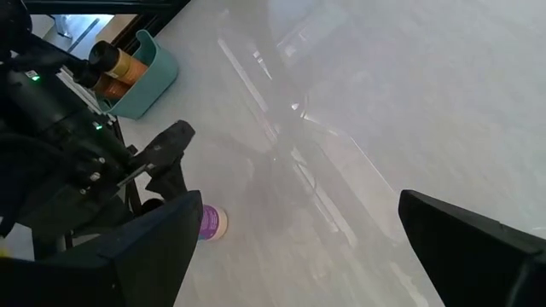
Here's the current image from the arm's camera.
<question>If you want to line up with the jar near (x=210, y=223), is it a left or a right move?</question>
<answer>Left.</answer>
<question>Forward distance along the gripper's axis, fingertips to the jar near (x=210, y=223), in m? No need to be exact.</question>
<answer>Around 0.21 meters to go.</answer>
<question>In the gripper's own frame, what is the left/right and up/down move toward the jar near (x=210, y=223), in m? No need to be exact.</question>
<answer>The gripper should go 0.10 meters to the left and 0.15 meters down.</answer>
